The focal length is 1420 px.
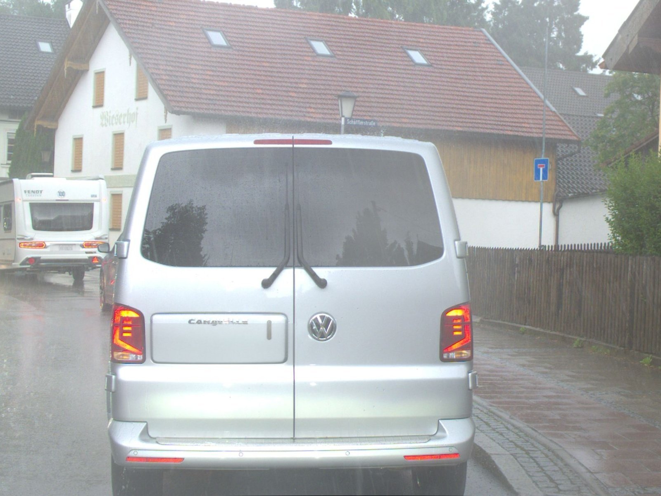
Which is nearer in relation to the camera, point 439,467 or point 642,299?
point 439,467

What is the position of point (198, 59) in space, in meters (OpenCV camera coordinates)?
(-4.28, -6.09, 46.11)

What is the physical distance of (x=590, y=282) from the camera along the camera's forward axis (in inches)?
653

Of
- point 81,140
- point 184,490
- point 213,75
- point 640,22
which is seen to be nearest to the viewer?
point 184,490

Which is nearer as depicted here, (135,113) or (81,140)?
(135,113)

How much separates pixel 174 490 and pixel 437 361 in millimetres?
1362

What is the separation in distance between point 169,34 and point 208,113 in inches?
200

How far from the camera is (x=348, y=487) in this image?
657 centimetres

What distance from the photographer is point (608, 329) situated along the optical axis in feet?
52.2

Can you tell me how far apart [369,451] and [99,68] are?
4643 centimetres

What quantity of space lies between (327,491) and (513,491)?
864 millimetres

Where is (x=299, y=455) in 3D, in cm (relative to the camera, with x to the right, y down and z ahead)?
(-15, 96, 662)

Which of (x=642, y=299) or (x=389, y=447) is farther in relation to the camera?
(x=642, y=299)

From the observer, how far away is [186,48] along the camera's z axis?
46420mm

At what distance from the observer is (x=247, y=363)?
6.65 m

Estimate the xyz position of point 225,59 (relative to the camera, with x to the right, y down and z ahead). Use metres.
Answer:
(-3.45, -6.17, 46.76)

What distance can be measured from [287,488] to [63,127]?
4957 centimetres

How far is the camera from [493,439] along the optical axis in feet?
21.5

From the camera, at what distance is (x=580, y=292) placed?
55.0 ft

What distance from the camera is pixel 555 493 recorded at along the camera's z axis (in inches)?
258

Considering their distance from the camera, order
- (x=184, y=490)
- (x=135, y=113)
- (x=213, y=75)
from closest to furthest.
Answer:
(x=184, y=490), (x=213, y=75), (x=135, y=113)

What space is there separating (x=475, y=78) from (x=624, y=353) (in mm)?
36468

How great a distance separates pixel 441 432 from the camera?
658 cm
